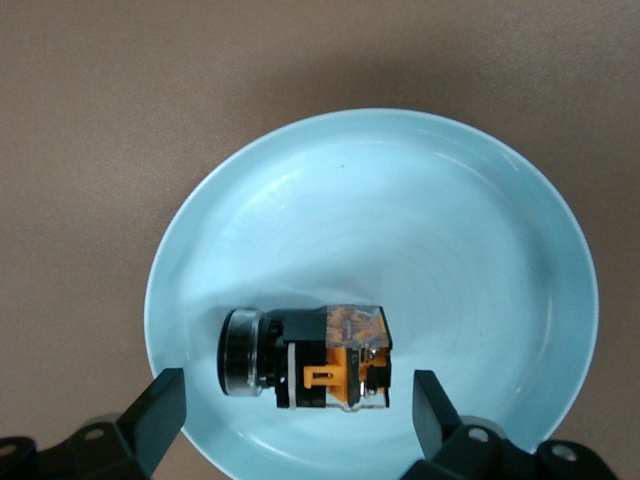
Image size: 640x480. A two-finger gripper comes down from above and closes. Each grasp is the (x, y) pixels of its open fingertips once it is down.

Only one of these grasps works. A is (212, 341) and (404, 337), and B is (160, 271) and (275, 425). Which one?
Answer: A

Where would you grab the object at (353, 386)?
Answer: [[255, 256], [353, 417]]

